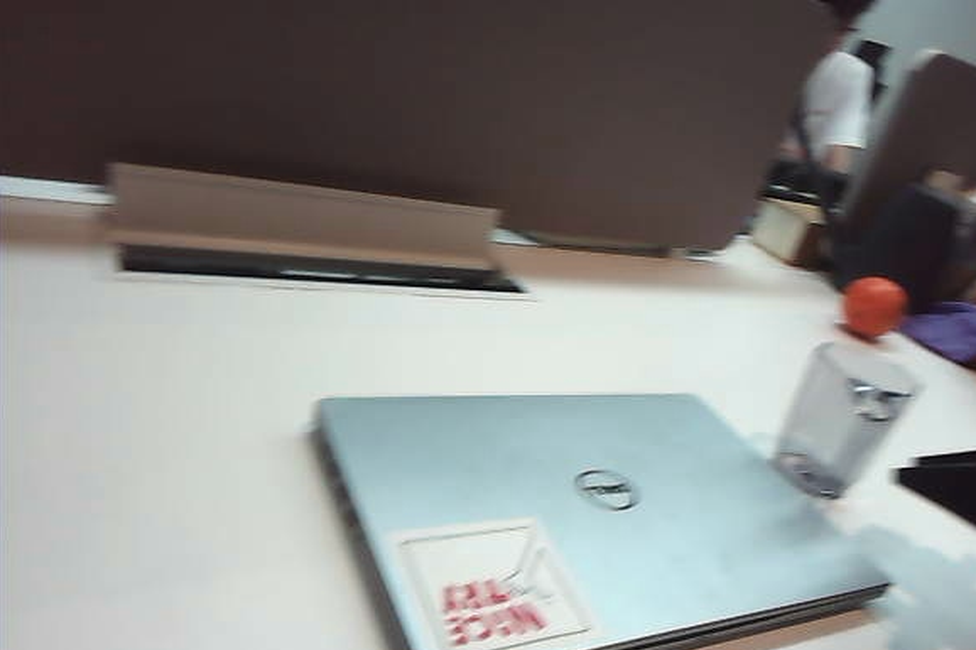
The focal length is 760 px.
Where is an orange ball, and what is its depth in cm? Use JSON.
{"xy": [877, 303], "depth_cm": 96.1}
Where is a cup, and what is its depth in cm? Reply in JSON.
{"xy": [853, 392], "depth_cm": 55.2}
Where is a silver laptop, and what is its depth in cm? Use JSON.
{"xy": [549, 539], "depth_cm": 43.3}
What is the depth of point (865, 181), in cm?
115.3
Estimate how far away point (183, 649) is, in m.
0.333
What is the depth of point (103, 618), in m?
0.335
